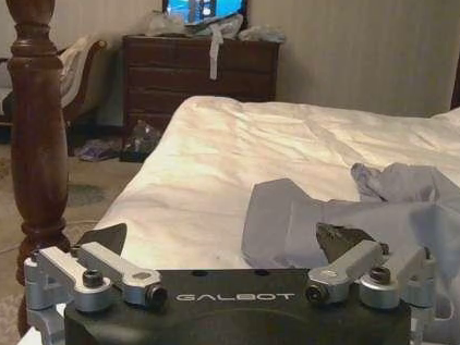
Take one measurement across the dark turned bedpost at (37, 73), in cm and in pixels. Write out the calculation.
Real size ≈ 7.9 cm
Endpoints: (10, 75), (60, 72)
Size in the image = √((60 − 10)² + (75 − 72)²) = 50 px
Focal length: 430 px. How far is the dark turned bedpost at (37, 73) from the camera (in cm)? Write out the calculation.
Distance = focal length × real size ÷ size in the image = 430 × 7.9 ÷ 50 = 67.9 cm
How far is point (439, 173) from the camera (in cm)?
72.0
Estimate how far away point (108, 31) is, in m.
3.70
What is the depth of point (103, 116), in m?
3.82
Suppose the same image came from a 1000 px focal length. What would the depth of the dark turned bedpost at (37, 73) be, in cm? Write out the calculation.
Distance = focal length × real size ÷ size in the image = 1000 × 7.9 ÷ 50 = 158.0 cm
